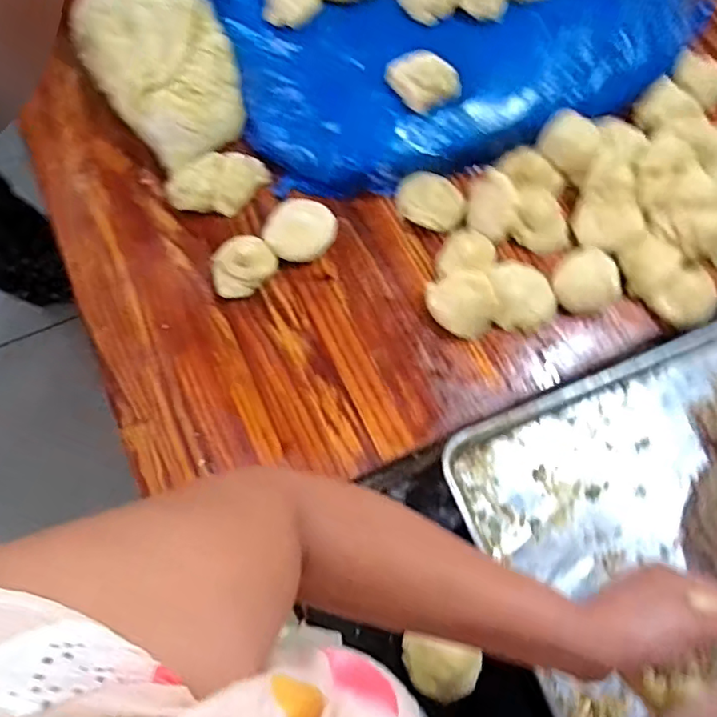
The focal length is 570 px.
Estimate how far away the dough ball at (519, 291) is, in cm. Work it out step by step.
Edge pixels: (512, 260), (512, 331)
Actual span ~ 8.4 cm
Apparent span = 331 - 260 = 71 px
Depth = focal length * actual span / apparent span = 570 * 8.4 / 71 = 67.4 cm
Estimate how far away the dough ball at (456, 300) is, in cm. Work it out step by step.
Edge pixels: (425, 304), (497, 304)
Actual span ~ 8.6 cm
Apparent span = 497 - 425 = 72 px
Depth = focal length * actual span / apparent span = 570 * 8.6 / 72 = 68.1 cm
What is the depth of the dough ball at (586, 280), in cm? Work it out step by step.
Edge pixels: (551, 280), (621, 280)
Actual span ~ 8.4 cm
Apparent span = 621 - 551 = 70 px
Depth = focal length * actual span / apparent span = 570 * 8.4 / 70 = 68.4 cm
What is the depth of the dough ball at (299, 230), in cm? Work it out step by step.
Edge pixels: (261, 230), (338, 230)
Actual span ~ 9.6 cm
Apparent span = 338 - 261 = 77 px
Depth = focal length * actual span / apparent span = 570 * 9.6 / 77 = 71.1 cm
